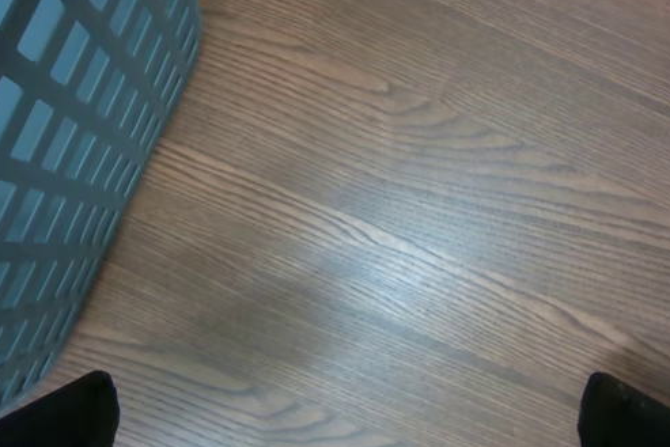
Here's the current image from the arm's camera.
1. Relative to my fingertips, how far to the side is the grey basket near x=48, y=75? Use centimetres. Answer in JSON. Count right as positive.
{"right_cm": -11.9}
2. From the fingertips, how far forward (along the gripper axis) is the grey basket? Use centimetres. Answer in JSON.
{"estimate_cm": 11.8}
